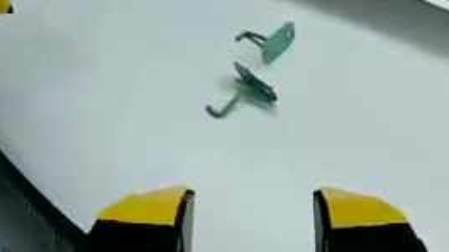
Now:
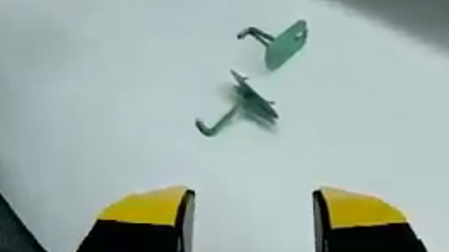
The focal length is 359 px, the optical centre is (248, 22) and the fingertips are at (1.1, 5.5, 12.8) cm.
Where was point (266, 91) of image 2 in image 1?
[266, 78]
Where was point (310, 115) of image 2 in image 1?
[304, 107]
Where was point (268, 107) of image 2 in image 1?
[268, 91]
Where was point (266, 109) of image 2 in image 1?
[267, 93]
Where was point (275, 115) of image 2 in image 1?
[274, 99]
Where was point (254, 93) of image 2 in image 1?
[256, 79]
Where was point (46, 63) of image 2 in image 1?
[61, 67]
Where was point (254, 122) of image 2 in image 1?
[256, 106]
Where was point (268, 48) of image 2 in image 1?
[263, 47]
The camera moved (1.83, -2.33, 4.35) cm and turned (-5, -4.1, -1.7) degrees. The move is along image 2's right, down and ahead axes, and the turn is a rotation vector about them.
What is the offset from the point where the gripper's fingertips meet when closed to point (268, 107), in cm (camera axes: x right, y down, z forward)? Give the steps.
Same point in image 1: (268, 91)
Lens distortion: small
With the camera's turn undone = (268, 91) rotated by (5, 4.1, 1.7) degrees = (292, 60)
Shift in y = 60 − 107 = -47 px
Pixels from centre = 60 − 22 = 38 px
Depth = (focal length × move down − pixels from centre × move ahead) / shift = (359 × (-2.33) − 38 × 4.35) / (-47) = (-836.47 − 165.3) / (-47) = -1001.77 / (-47) = 21.3 cm
Right of the camera = (x − centre x) × depth / focal length = (268 − 248) × 21.3 / 359 = 1.2 cm
Down from the camera = (y − centre y) × depth / focal length = (107 − 22) × 21.3 / 359 = 5.0 cm
Offset = (right, down, depth) − fingertips = (1.2, 5.0, 21.3) − (1.1, 5.5, 12.8) = (0.1, -0.5, 8.5) cm
Would closing now pinch that exact spot? no
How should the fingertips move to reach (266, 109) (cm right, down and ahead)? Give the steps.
Same point in image 1: (267, 93)
Lens distortion: small
With the camera's turn undone = (267, 93) rotated by (5, 4.1, 1.7) degrees = (291, 62)
Shift in y = 62 − 109 = -47 px
Pixels from centre = 62 − 22 = 40 px
Depth = (focal length × move down − pixels from centre × move ahead) / shift = (359 × (-2.33) − 40 × 4.35) / (-47) = (-836.47 − 174) / (-47) = -1010.47 / (-47) = 21.5 cm
Right of the camera = (x − centre x) × depth / focal length = (266 − 248) × 21.5 / 359 = 1.1 cm
Down from the camera = (y − centre y) × depth / focal length = (109 − 22) × 21.5 / 359 = 5.2 cm
Offset = (right, down, depth) − fingertips = (1.1, 5.2, 21.5) − (1.1, 5.5, 12.8) = (0.0, -0.3, 8.7) cm
Would closing now pinch that exact spot? no
